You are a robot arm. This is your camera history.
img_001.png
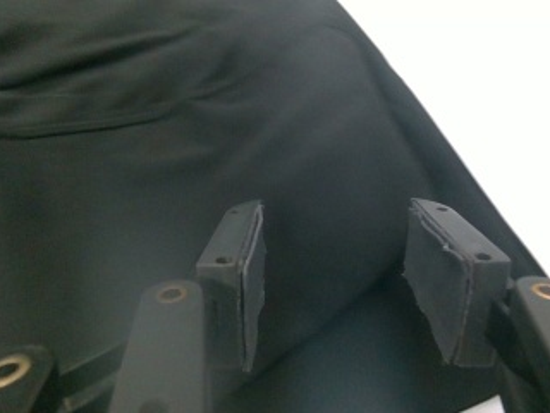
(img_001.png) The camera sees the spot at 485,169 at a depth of 143 mm.
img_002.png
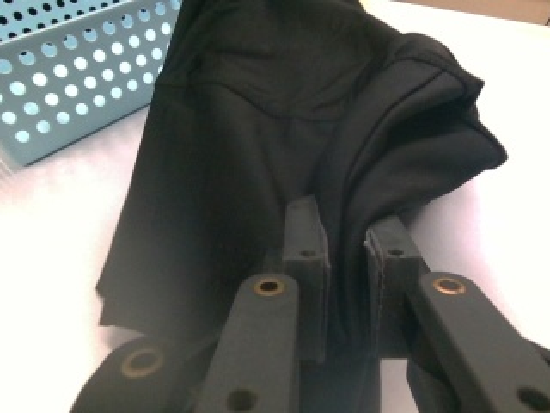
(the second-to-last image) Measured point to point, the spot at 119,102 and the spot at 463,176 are 163 mm apart.
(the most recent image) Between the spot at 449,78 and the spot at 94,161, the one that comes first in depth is the spot at 449,78.
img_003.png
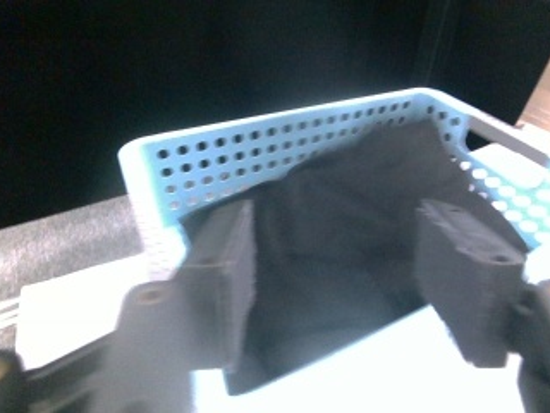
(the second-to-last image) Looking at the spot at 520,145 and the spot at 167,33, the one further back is the spot at 167,33.
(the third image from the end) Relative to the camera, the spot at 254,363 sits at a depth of 115 mm.
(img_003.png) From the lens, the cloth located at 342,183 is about 329 mm away.
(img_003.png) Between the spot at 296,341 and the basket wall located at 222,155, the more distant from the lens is the basket wall located at 222,155.
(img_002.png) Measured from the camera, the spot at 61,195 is 270 mm away.
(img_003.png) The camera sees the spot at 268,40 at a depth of 951 mm.
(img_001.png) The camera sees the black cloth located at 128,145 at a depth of 177 mm.
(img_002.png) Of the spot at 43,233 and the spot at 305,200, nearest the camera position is the spot at 305,200.
